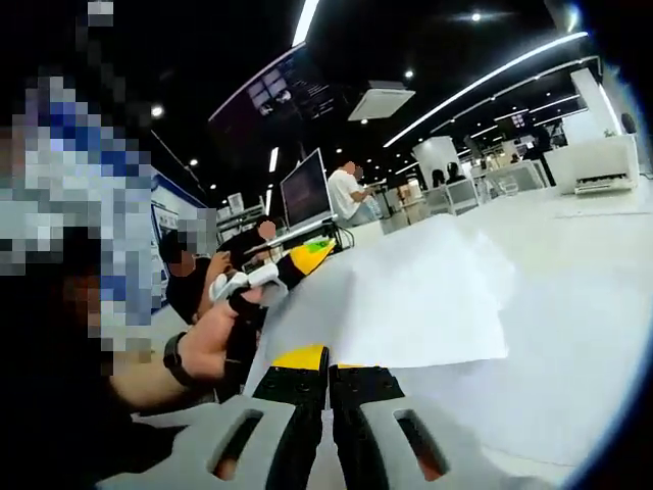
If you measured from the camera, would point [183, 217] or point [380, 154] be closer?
point [183, 217]
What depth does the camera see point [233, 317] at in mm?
205 millimeters
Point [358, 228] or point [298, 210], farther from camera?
point [358, 228]
